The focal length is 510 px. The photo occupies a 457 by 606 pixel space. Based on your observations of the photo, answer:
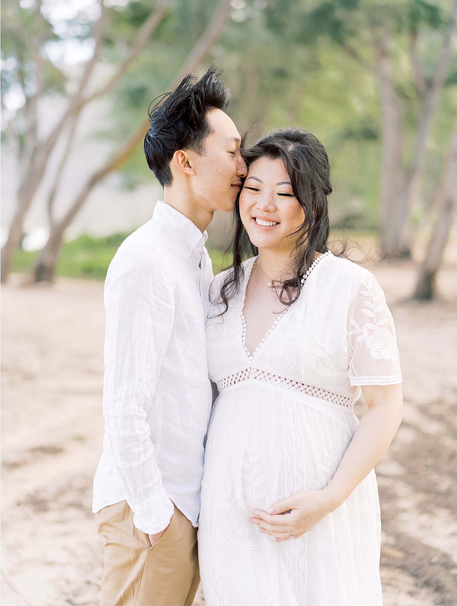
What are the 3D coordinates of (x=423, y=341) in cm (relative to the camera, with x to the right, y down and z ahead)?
(282, 55, 741)

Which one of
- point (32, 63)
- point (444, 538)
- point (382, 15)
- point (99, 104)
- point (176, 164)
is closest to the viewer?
point (176, 164)

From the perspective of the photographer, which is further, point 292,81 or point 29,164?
point 292,81

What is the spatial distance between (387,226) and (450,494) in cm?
1185

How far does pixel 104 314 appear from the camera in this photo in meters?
9.34

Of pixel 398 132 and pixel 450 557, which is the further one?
pixel 398 132

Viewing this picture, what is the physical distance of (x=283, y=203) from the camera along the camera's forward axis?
1799 mm

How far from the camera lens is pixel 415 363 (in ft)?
21.8

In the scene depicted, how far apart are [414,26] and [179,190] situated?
11.0m

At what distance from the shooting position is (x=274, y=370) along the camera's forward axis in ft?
5.55

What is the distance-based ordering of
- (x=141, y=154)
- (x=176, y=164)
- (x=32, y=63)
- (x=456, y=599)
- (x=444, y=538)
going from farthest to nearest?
(x=141, y=154)
(x=32, y=63)
(x=444, y=538)
(x=456, y=599)
(x=176, y=164)

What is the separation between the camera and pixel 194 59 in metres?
8.79

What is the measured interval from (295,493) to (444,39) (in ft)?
37.3

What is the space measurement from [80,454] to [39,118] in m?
13.8

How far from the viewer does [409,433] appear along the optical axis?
4.85m

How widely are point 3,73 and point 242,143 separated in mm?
12668

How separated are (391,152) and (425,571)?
12.5 meters

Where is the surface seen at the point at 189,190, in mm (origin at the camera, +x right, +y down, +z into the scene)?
(-142, -413, 1882)

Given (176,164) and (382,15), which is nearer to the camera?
(176,164)

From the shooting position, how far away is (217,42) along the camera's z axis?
1155 centimetres

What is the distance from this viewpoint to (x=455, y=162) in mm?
8742

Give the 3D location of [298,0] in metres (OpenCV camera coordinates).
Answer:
(1.49, -6.44, 10.83)

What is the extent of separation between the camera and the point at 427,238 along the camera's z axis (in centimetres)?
2095
